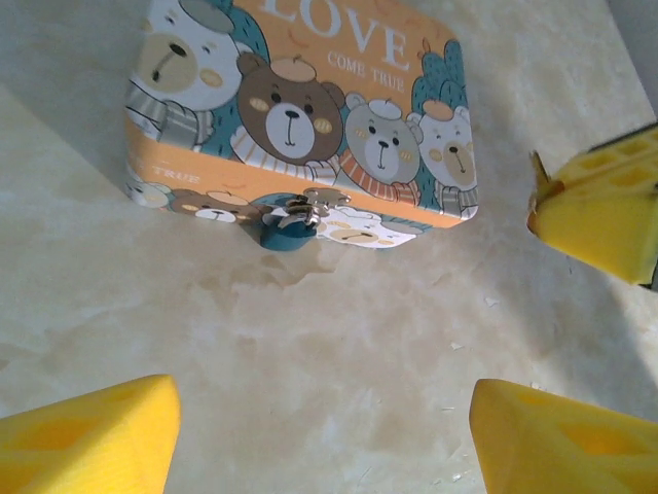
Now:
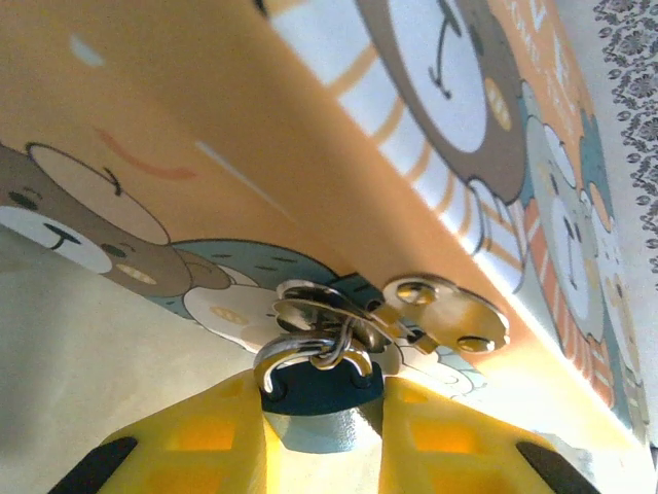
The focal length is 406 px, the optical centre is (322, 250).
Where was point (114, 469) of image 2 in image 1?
on the gripper
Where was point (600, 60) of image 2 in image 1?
out of view
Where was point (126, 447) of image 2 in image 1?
on the gripper
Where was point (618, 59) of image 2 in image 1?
out of view
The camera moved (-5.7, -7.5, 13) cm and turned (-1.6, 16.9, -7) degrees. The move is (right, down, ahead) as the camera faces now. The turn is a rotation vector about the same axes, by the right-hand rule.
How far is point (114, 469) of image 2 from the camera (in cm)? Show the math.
Match in image 1: it moves with the camera, so can't triangulate
Depth by eye ≈ 5.6 cm
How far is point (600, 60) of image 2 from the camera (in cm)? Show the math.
Match in image 1: out of view, so can't triangulate
Depth by eye ≈ 56.2 cm
